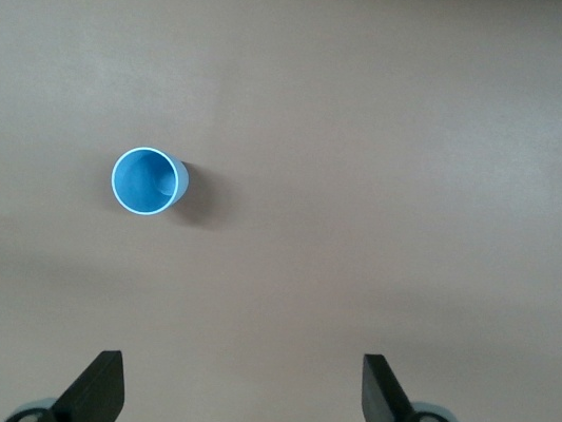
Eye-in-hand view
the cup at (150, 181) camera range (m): 0.567
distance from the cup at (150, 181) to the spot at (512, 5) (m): 0.539
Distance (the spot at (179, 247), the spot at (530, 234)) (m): 0.495
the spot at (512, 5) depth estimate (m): 0.538
